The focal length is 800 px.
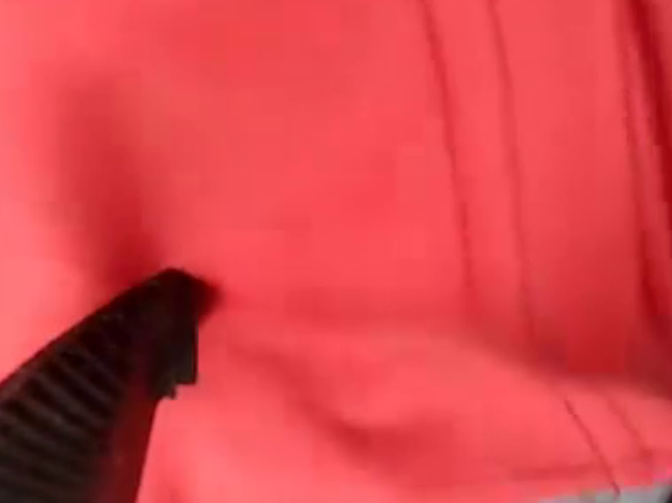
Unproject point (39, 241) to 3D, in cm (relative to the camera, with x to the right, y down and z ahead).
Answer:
(-4.9, -0.1, 13.1)

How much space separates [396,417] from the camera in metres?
0.140

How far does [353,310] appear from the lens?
0.134 metres

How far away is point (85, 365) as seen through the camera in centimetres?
10.6

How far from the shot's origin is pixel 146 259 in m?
0.133

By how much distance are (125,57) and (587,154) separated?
6.8 cm

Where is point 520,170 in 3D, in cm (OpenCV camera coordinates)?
(2.6, -1.2, 11.8)

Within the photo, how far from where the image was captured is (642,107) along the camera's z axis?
11.2 cm

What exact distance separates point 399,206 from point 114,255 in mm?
48

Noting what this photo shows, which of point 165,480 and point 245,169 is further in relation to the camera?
point 165,480

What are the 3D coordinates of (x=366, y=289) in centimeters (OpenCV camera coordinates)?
(0.5, 0.6, 13.2)

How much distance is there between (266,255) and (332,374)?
23mm

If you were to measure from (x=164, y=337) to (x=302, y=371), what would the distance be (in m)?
0.029

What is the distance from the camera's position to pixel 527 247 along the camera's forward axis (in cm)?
12.4

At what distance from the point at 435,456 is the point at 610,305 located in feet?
0.127

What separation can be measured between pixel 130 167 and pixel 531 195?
2.40 inches

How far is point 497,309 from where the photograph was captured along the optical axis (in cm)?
13.0

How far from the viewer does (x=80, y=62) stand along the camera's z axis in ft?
0.382

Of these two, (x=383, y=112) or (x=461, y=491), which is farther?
(x=461, y=491)

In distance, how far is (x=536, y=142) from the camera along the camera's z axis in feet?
0.381

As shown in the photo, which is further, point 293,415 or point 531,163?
point 293,415
